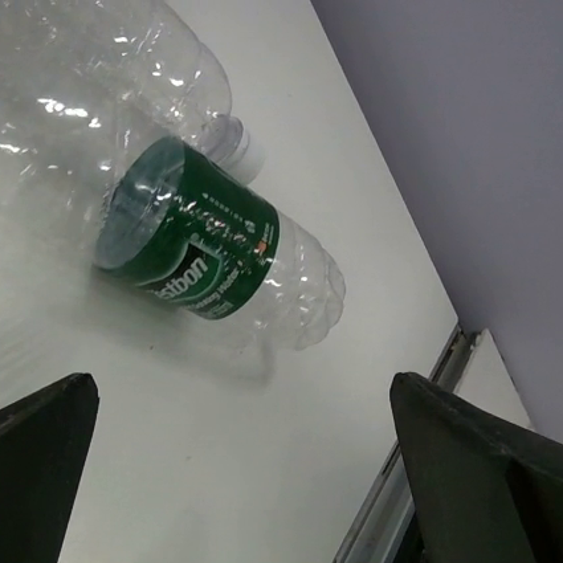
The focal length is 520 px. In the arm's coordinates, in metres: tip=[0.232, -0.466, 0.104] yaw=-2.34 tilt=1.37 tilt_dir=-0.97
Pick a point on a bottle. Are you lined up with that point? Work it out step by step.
Bottle: at (74, 159)
Going straight down, the gripper lands at: (85, 427)
Error right in the picture ≈ -0.041 m
Error up in the picture ≈ 0.083 m
Picture right, in the arm's axes = (cos(yaw), sin(yaw)) = (cos(-2.34), sin(-2.34)) = (-0.696, -0.718)
Picture up, in the arm's axes = (-sin(yaw), cos(yaw)) = (0.718, -0.696)
Move = error right × picture right + error up × picture up = -0.041 × (-0.696, -0.718) + 0.083 × (0.718, -0.696) = (0.088, -0.028) m
Goal = tip + move = (0.232, -0.466) + (0.088, -0.028) = (0.320, -0.494) m
Distance to move = √(0.088² + (-0.028)²) = 0.092 m
Lined up (within 0.02 m)? 0.092 ≥ 0.02, so no
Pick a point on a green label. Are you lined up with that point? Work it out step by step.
Green label: at (207, 258)
Going straight down, the gripper lands at: (85, 427)
Error right in the picture ≈ 0.014 m
Error up in the picture ≈ 0.061 m
Picture right, in the arm's axes = (cos(yaw), sin(yaw)) = (cos(-2.34), sin(-2.34)) = (-0.696, -0.718)
Picture up, in the arm's axes = (-sin(yaw), cos(yaw)) = (0.718, -0.696)
Move = error right × picture right + error up × picture up = 0.014 × (-0.696, -0.718) + 0.061 × (0.718, -0.696) = (0.034, -0.053) m
Goal = tip + move = (0.232, -0.466) + (0.034, -0.053) = (0.266, -0.519) m
Distance to move = √(0.034² + (-0.053)²) = 0.063 m
Lined up (within 0.02 m)? 0.063 ≥ 0.02, so no
